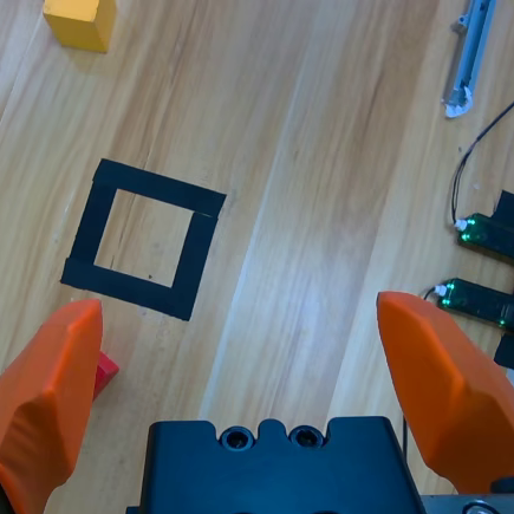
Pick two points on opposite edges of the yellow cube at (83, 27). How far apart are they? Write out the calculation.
Real span ≈ 4.9 cm
Endpoints: (50, 27), (114, 27)
Span in the image = 114 - 50 = 64 px
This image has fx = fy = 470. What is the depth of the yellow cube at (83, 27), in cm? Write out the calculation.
Distance = focal length * real span / span in the image = 470 * 4.9 / 64 = 36.0 cm
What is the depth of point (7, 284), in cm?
35.7
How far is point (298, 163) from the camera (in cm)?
36.2
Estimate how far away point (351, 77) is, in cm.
36.8
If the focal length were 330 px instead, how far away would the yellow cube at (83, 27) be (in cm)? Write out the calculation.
Distance = focal length * real span / span in the image = 330 * 4.9 / 64 = 25.3 cm
